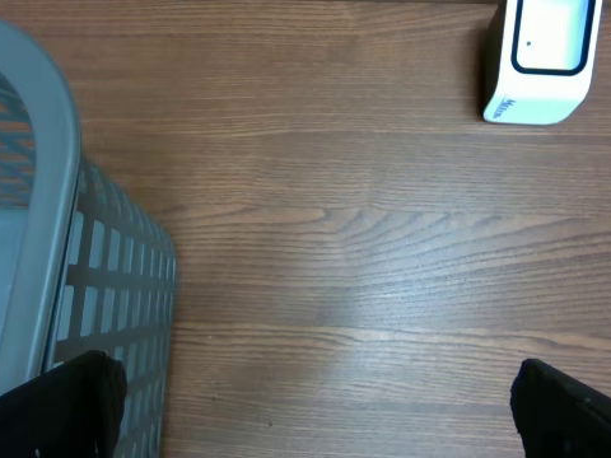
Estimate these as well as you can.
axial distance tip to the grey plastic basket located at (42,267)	5.9 cm
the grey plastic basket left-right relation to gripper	Left
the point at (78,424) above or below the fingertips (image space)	Below
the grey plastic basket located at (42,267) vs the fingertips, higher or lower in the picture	Higher
